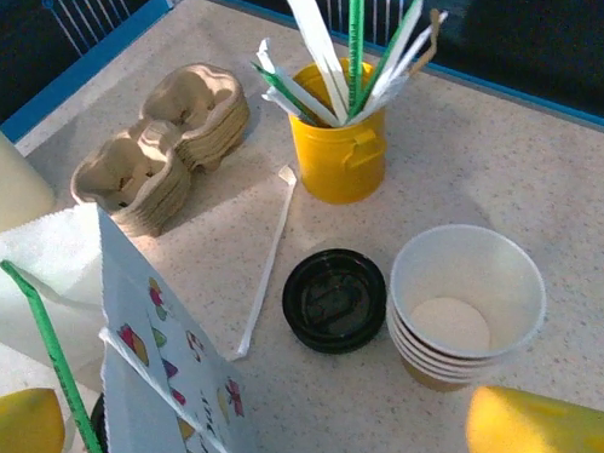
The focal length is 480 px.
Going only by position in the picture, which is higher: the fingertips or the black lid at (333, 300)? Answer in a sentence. In the picture, the black lid at (333, 300) appears higher than the fingertips.
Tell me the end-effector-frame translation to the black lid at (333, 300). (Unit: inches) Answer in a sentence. The fingertips will meet the black lid at (333, 300) after a gripper-frame move of 2.6 inches right, 6.5 inches down and 11.2 inches forward.
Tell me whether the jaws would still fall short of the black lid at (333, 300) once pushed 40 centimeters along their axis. nope
